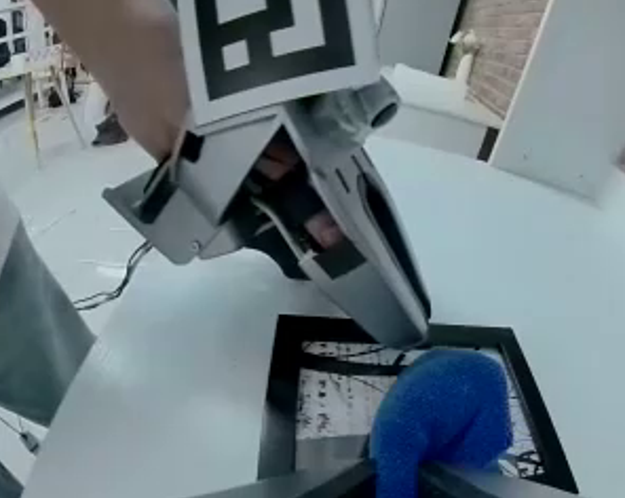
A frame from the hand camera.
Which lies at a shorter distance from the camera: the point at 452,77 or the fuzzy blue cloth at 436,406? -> Should be the fuzzy blue cloth at 436,406.
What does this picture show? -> A hand-held gripper device with a black-and-white marker on it is held over a white table, where a fuzzy blue item rests over a black-framed picture.
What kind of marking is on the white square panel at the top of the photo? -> A black-and-white blocky fiducial marker
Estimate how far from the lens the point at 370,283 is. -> It's about 13.9 centimetres away.
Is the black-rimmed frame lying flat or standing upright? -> It is lying flat on the table.
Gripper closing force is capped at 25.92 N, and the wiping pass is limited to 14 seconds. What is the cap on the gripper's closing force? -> The closing force is capped at 25.92 N.
